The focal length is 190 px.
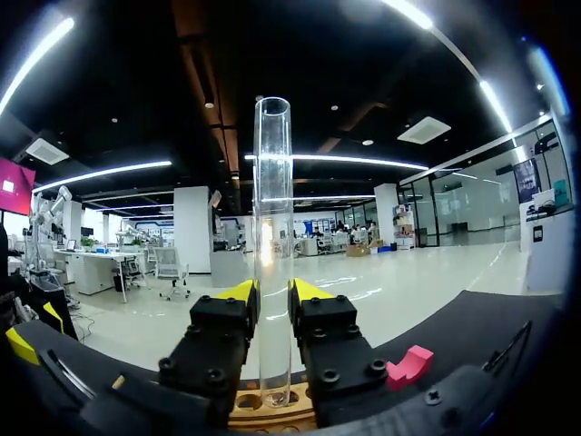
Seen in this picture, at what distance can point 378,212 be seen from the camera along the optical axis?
225.84 inches

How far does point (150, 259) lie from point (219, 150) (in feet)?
10.356

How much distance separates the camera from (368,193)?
580.5 centimetres

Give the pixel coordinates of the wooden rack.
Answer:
[273,408]

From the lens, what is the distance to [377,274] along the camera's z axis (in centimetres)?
334.6

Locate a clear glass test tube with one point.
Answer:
(273, 245)

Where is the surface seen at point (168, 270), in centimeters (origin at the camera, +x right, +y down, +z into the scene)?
(-182.6, 98.0, 268.7)

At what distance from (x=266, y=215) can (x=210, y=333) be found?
62 mm

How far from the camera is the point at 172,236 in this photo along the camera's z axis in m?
4.961

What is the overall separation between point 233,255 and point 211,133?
93.01 inches

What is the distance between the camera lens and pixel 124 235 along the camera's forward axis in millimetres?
3535

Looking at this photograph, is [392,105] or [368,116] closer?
[392,105]

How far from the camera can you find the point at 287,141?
0.325 ft

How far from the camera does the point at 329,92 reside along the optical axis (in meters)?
2.467

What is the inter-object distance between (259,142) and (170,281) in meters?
4.474

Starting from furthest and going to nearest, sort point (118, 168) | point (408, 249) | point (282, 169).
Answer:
point (408, 249) > point (118, 168) > point (282, 169)

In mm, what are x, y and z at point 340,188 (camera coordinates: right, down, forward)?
(1956, -711, 5833)

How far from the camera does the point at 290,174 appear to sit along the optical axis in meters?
0.099

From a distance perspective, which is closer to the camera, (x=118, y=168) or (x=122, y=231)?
(x=118, y=168)
